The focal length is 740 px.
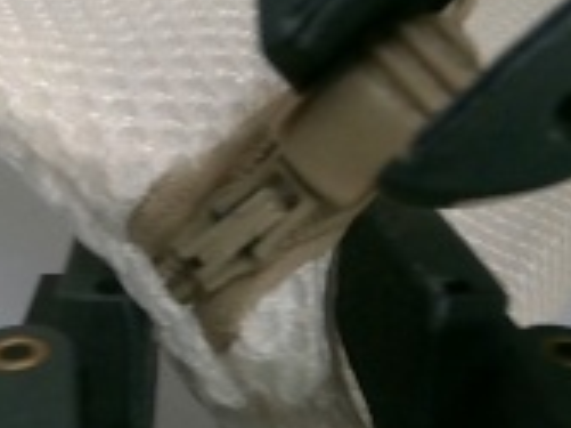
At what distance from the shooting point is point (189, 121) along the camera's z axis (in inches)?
3.09

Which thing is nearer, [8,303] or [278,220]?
[278,220]

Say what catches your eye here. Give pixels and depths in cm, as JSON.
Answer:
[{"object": "zipper slider", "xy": [237, 231], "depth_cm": 6.3}]

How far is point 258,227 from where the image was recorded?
0.202ft

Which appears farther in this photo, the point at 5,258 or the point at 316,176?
the point at 5,258

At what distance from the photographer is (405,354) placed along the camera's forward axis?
0.076 metres

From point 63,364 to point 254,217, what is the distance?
21mm

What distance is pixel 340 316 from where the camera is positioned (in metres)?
0.089

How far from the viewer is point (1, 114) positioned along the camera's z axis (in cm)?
7.3

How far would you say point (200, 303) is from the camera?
0.228ft

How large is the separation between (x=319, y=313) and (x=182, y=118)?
0.090ft

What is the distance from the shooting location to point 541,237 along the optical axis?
174 millimetres

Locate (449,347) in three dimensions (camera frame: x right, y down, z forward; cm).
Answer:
(1.5, 1.2, 7.1)

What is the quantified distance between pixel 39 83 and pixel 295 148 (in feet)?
0.105

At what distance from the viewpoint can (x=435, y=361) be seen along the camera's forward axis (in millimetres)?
71

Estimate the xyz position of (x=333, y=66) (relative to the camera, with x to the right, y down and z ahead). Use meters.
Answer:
(0.003, -0.011, 0.056)

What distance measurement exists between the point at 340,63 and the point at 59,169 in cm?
3.1
